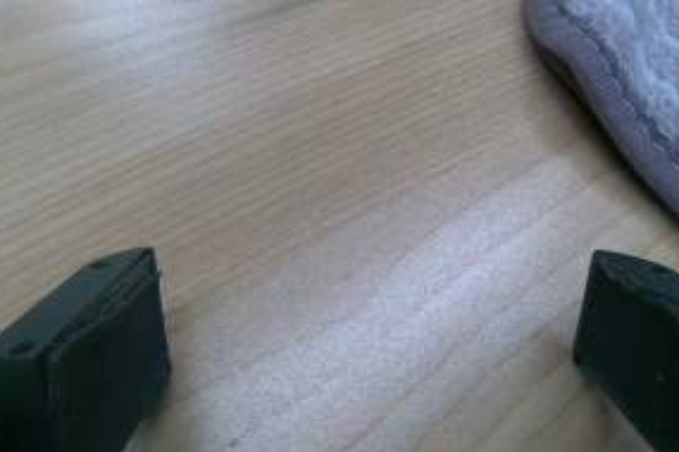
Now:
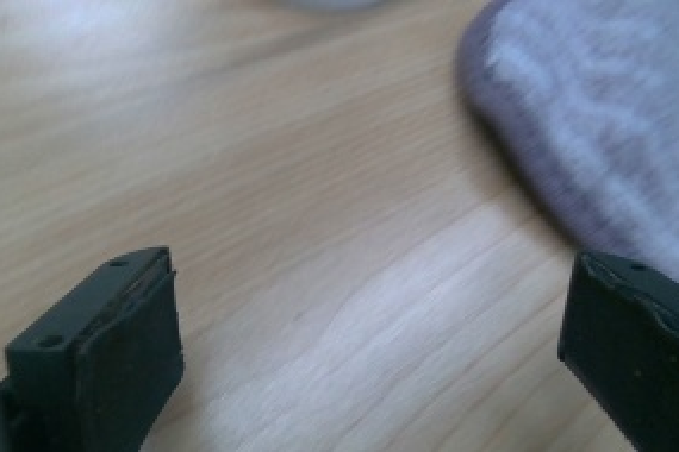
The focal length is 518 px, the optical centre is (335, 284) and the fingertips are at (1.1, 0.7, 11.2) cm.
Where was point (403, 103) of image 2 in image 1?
[465, 46]
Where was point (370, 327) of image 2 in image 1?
[425, 289]
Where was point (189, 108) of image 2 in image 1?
[230, 55]
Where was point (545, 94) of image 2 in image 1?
[628, 29]
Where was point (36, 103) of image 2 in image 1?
[73, 50]
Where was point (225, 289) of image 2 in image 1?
[266, 245]
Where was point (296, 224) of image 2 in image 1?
[345, 178]
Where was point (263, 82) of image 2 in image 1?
[310, 26]
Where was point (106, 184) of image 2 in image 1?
[142, 134]
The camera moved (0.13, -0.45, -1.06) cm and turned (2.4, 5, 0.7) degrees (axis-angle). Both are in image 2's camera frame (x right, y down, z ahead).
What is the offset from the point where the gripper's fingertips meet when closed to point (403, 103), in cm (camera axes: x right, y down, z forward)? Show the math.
Match in image 1: (465, 46)
Lens distortion: small
With the camera's turn undone = (465, 46) rotated by (-2.4, -5, -0.7) degrees = (413, 74)
Parallax in y = 74 - 103 = -29 px
Pixels from centre = 74 - 284 = -210 px
Depth = (focal length · move down - pixels from centre · move ahead) / parallax = (518 · (-0.45) - (-210) · (-1.06)) / (-29) = (-233.1 - 222.6) / (-29) = -455.7 / (-29) = 15.7 cm
Right of the camera = (x - centre x) · depth / focal length = (403 - 335) · 15.7 / 518 = 2.1 cm
Down from the camera = (y - centre y) · depth / focal length = (103 - 284) · 15.7 / 518 = -5.5 cm
From the fingertips = (right, down, depth) - fingertips = (2.1, -5.5, 15.7) - (1.1, 0.7, 11.2) = (1.0, -6.2, 4.5) cm
Between the fingers? no
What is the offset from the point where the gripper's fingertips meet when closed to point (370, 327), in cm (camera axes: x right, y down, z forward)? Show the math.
Match in image 1: (425, 289)
Lens distortion: small
With the camera's turn undone = (425, 289) rotated by (-2.4, -5, -0.7) degrees = (379, 310)
Parallax in y = 310 - 327 = -17 px
Pixels from centre = 310 - 284 = 26 px
Depth = (focal length · move down - pixels from centre · move ahead) / parallax = (518 · (-0.45) - 26 · (-1.06)) / (-17) = (-233.1 - (-27.56)) / (-17) = -205.54 / (-17) = 12.1 cm
Right of the camera = (x - centre x) · depth / focal length = (370 - 335) · 12.1 / 518 = 0.8 cm
Down from the camera = (y - centre y) · depth / focal length = (327 - 284) · 12.1 / 518 = 1.0 cm
From the fingertips = (right, down, depth) - fingertips = (0.8, 1.0, 12.1) - (1.1, 0.7, 11.2) = (-0.3, 0.3, 0.9) cm
Between the fingers? maybe
